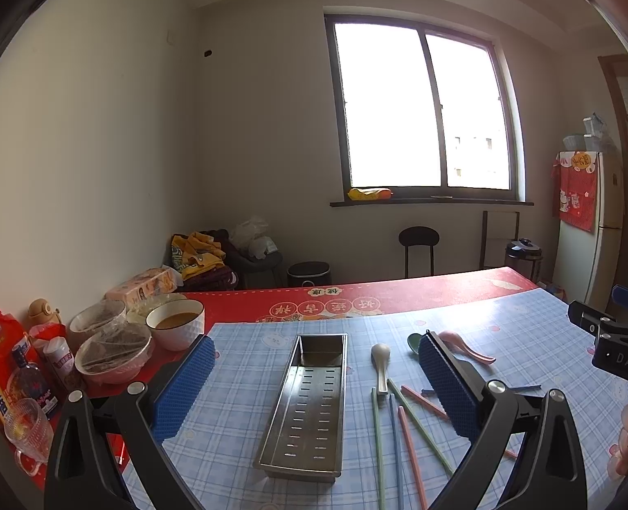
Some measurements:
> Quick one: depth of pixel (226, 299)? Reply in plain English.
737 mm or so.
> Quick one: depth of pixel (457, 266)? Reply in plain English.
1485 mm or so.
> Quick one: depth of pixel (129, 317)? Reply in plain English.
551 mm or so.
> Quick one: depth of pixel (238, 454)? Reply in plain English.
242 mm or so.
